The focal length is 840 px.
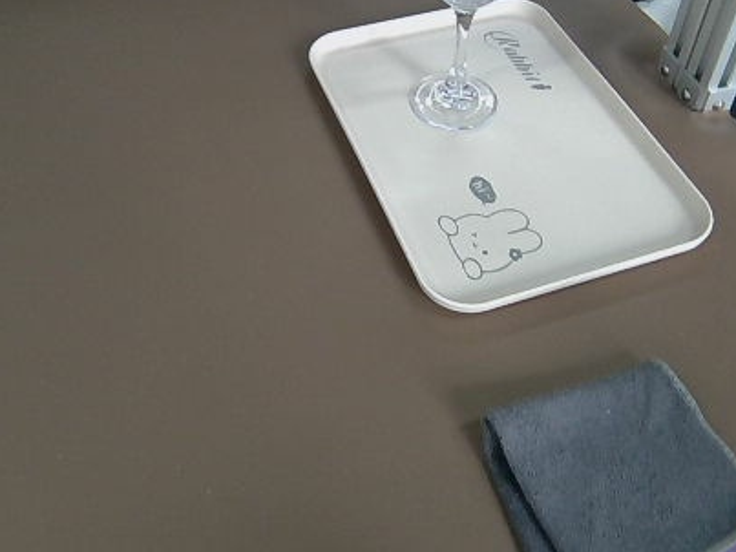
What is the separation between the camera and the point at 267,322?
1.782 ft

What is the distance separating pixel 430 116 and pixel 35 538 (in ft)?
1.34

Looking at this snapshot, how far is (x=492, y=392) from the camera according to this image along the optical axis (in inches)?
20.26

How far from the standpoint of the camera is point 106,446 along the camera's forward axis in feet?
1.60

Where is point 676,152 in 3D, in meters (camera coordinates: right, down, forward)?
(0.239, -0.096, 0.647)

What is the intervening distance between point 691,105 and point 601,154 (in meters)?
0.10

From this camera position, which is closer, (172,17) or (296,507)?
(296,507)

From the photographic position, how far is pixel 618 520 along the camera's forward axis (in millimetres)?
458

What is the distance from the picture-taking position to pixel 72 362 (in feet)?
1.71

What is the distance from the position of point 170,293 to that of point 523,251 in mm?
240

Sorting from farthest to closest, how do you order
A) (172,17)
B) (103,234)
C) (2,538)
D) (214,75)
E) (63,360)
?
1. (172,17)
2. (214,75)
3. (103,234)
4. (63,360)
5. (2,538)

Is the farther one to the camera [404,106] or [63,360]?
[404,106]

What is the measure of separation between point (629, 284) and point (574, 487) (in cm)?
16.1

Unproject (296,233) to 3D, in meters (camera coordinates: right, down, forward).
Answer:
(-0.050, -0.030, 0.591)

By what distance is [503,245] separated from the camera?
0.59m

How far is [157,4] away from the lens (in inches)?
29.93

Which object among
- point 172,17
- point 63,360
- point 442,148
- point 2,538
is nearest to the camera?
point 2,538

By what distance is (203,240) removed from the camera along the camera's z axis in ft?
1.92

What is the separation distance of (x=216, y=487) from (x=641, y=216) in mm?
348

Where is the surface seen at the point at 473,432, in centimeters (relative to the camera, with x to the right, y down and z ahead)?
(6.2, 9.1, 49.8)

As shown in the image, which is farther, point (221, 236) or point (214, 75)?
point (214, 75)

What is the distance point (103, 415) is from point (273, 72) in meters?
0.33

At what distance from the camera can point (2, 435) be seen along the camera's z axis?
1.611 feet
